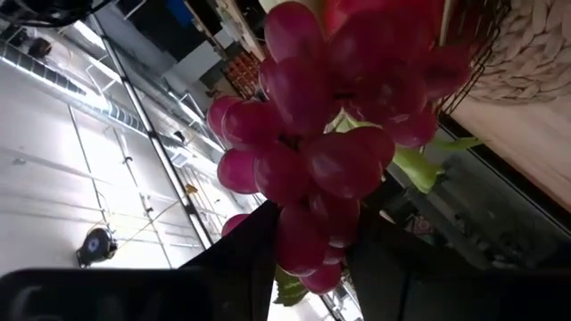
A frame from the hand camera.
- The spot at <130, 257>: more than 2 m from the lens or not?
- yes
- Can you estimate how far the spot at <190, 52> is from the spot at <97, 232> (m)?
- Roughly 3.40 m.
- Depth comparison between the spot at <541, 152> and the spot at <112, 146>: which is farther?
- The spot at <112, 146> is further.
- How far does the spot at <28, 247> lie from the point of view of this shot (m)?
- 2.33 m, roughly.
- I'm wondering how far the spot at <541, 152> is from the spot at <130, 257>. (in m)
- Estimated: 3.55 m.
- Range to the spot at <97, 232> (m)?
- That's 2.63 m.
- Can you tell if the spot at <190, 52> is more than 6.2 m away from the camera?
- no
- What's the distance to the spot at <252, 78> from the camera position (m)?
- 4.62 m or so.
